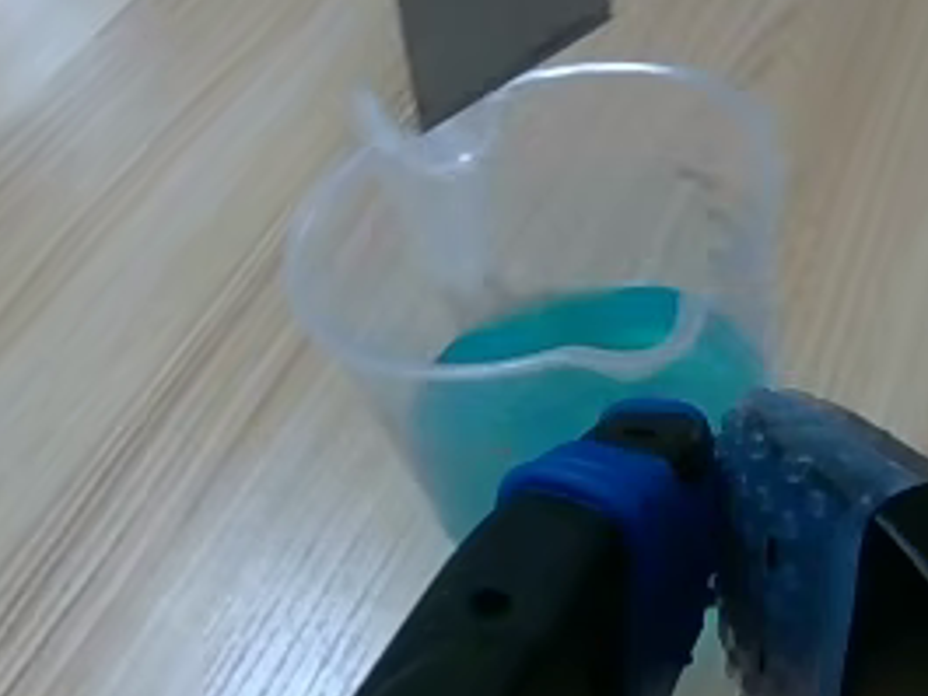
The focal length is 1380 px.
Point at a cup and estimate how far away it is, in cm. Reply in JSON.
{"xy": [551, 257], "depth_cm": 31.8}
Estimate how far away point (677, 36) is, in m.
0.444
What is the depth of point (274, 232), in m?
0.401
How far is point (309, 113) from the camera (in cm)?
44.2
